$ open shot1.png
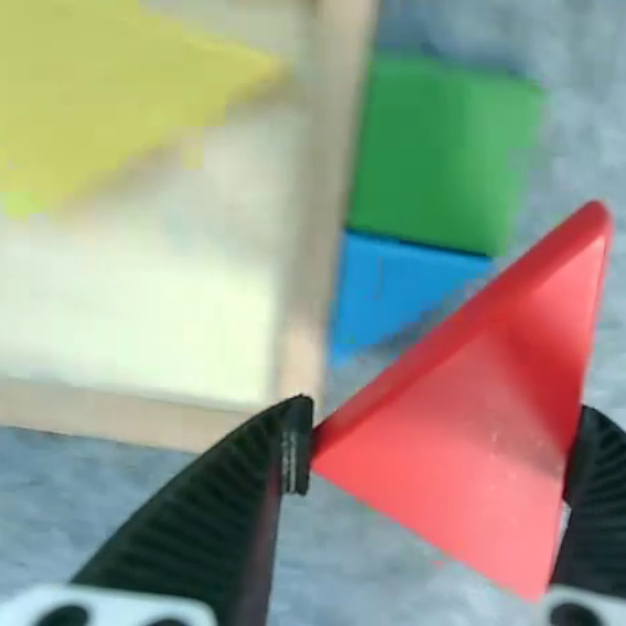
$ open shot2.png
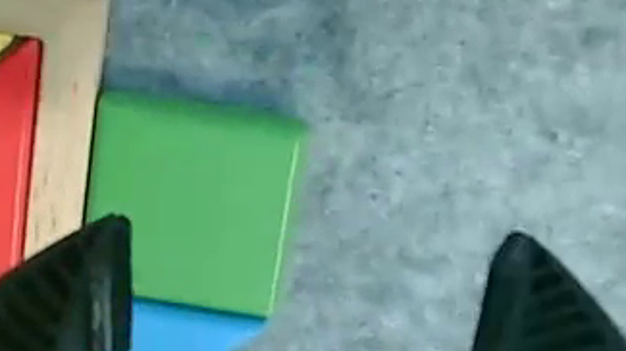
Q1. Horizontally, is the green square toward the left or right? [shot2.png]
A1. left

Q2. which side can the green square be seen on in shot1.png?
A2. right

